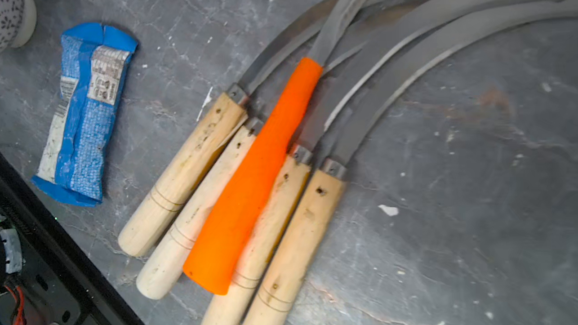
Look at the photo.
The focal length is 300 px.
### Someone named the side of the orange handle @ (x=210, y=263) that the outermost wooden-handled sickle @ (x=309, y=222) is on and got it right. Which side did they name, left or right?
right

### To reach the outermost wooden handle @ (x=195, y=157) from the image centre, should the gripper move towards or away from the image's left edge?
towards

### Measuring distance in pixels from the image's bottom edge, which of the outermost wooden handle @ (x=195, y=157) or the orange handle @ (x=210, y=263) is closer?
the orange handle

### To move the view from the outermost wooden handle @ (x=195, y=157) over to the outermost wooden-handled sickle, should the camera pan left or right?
right

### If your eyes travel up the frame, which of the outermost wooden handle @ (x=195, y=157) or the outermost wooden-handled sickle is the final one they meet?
the outermost wooden handle

